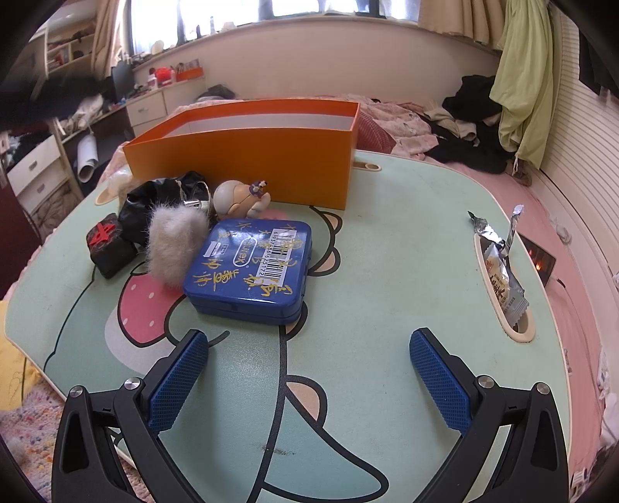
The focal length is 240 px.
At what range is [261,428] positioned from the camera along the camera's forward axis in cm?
8.5

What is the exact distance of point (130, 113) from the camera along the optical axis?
3.200 feet

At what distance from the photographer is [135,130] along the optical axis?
107.9cm

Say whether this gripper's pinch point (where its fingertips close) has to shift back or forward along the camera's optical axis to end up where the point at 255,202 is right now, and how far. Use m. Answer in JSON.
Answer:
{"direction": "forward", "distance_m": 0.028}

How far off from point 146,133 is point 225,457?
1.031ft

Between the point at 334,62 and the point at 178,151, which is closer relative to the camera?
the point at 178,151

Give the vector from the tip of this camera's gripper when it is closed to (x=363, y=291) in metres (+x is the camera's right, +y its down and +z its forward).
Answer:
(0.030, -0.020, 0.007)

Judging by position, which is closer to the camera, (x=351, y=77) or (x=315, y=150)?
(x=315, y=150)

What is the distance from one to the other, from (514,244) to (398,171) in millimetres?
150

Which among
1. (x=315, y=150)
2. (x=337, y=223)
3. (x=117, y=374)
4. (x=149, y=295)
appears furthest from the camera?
(x=337, y=223)

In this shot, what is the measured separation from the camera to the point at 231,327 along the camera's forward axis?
0.395 ft

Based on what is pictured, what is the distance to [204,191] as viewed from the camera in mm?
163

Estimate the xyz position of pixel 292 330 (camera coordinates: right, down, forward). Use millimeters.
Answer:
(-9, 35, 120)

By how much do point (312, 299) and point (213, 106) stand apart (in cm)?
29.0

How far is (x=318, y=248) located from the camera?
16.1 centimetres

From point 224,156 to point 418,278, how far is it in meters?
0.170

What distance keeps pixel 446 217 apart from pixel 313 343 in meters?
0.163

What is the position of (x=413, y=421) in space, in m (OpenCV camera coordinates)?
(0.048, 0.073, 0.084)

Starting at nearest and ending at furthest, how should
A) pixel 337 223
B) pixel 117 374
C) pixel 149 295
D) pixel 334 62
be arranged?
pixel 117 374 → pixel 149 295 → pixel 337 223 → pixel 334 62

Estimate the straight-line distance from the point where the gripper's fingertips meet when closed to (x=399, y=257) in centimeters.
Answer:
7.7

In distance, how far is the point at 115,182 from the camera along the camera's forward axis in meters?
0.247

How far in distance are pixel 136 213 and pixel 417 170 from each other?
28.6 centimetres

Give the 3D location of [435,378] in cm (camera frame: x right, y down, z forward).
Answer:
(5.1, 4.7, 7.8)

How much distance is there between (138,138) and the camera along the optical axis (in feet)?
0.634

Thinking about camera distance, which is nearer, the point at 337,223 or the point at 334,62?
the point at 337,223

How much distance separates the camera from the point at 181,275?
4.92 inches

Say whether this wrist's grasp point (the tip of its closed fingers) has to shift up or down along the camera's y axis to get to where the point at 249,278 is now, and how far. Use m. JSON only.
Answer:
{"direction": "up", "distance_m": 0.029}
